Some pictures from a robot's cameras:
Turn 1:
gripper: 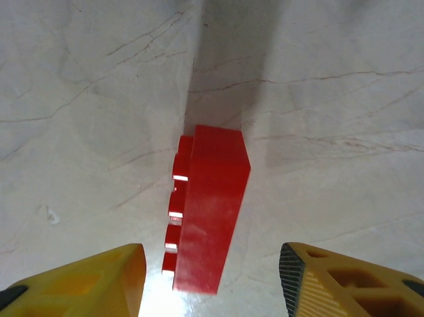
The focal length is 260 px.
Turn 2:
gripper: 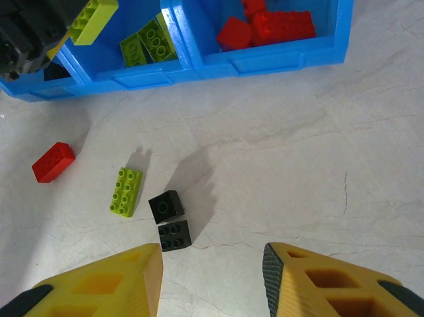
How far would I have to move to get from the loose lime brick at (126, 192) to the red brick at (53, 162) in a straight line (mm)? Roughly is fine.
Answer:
Best guess: 138 mm.
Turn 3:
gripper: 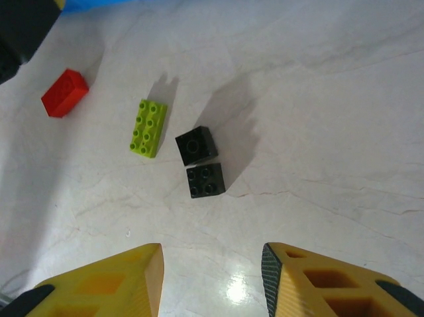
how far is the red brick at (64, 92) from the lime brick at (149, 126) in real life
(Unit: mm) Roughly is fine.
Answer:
roughly 140 mm
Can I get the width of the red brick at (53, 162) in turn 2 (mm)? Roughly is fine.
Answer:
Just about 37 mm.
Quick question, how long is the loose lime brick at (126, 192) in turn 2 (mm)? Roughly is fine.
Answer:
About 63 mm.
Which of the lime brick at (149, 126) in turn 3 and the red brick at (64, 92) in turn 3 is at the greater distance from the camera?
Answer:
It's the red brick.
